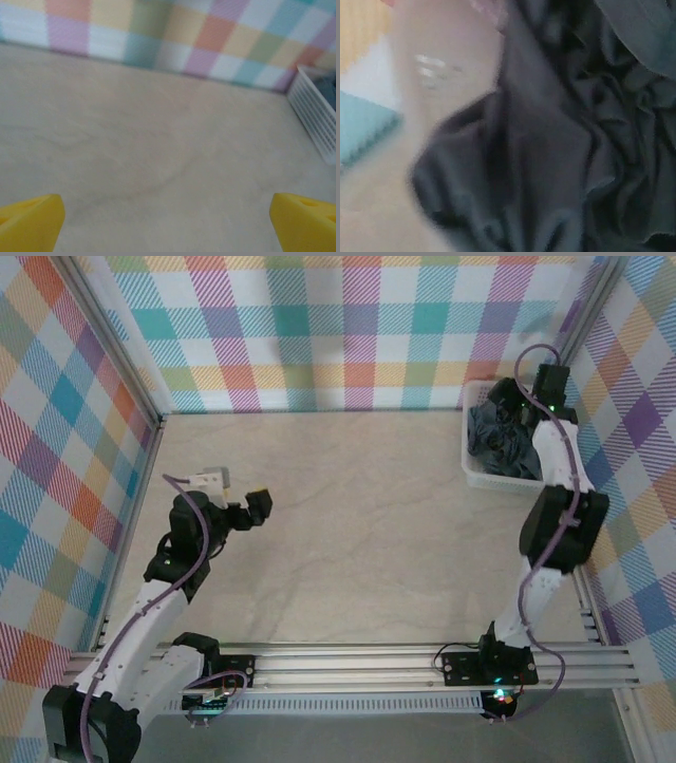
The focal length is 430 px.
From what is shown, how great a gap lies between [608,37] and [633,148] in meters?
0.06

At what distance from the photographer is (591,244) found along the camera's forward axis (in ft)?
0.72

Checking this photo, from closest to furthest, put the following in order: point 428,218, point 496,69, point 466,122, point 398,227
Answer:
1. point 428,218
2. point 466,122
3. point 496,69
4. point 398,227

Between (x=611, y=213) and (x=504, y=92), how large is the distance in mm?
88

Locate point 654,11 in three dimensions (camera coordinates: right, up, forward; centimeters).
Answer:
(6.2, 4.9, 17.8)

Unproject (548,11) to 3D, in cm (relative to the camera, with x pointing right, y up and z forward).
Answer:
(2.1, 6.1, 22.1)

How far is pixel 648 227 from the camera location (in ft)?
0.70

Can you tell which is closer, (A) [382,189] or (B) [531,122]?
(B) [531,122]

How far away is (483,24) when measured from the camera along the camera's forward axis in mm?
294

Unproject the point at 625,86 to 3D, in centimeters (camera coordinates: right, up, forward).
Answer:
(6.1, 2.1, 22.3)

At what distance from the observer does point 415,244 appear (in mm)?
358

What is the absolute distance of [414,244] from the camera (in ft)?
1.18

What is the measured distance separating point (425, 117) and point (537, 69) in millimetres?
71

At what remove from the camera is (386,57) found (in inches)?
12.77

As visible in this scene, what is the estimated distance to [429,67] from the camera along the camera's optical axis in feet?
0.86

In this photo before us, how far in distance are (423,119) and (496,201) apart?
0.07 metres

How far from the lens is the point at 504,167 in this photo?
22.0 cm

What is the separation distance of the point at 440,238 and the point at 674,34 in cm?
14.4

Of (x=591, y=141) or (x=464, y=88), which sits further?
(x=464, y=88)

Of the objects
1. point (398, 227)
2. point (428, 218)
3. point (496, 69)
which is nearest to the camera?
point (428, 218)

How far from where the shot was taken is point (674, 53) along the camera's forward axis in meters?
0.19
